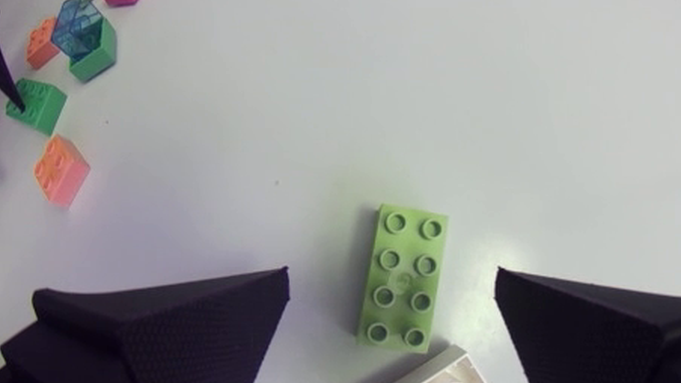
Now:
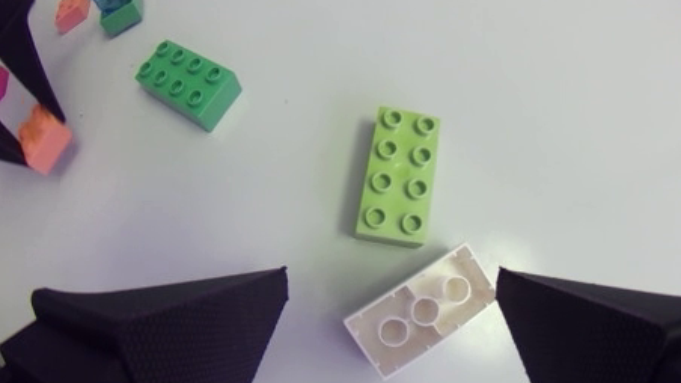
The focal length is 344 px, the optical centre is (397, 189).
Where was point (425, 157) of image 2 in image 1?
[431, 263]
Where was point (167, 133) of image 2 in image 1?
[151, 209]
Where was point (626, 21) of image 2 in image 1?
[649, 60]
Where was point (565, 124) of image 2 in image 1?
[580, 197]
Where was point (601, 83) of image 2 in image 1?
[621, 142]
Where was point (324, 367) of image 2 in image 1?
out of view
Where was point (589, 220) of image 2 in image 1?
hidden
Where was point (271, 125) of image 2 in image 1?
[263, 210]
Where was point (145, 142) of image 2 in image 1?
[129, 217]
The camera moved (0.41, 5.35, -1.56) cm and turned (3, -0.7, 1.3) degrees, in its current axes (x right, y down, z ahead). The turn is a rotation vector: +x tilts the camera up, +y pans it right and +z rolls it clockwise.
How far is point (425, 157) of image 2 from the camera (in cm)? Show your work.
Match in image 1: (431, 263)
Lens distortion: small
Corrected for the turn = (431, 263) rotated by (-3, 0.7, -1.3) degrees = (438, 281)
Disparity in y = 281 − 157 = 124 px
Pixels from centre = 281 − 189 = 92 px
Depth = (focal length × move down − pixels from centre × move ahead) ÷ disparity = (344 × 5.35 − 92 × (-1.56)) ÷ 124 = (1840.4 − (-143.52)) ÷ 124 = 1983.92 ÷ 124 = 16.0 cm
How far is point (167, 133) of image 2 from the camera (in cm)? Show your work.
Match in image 1: (151, 209)
Lens distortion: too large to triangulate
Depth ≈ 16.4 cm
